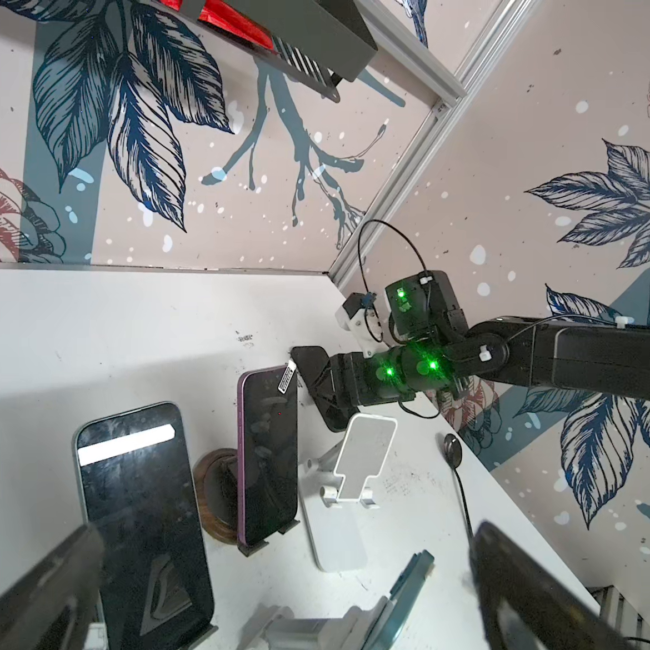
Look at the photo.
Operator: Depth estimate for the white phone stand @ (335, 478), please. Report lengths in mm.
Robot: around 404mm
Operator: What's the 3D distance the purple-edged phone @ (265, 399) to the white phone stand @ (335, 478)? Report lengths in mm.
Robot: around 135mm
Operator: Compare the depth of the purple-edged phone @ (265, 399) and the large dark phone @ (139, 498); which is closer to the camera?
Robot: the large dark phone
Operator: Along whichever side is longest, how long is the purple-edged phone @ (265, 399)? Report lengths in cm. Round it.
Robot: around 14cm
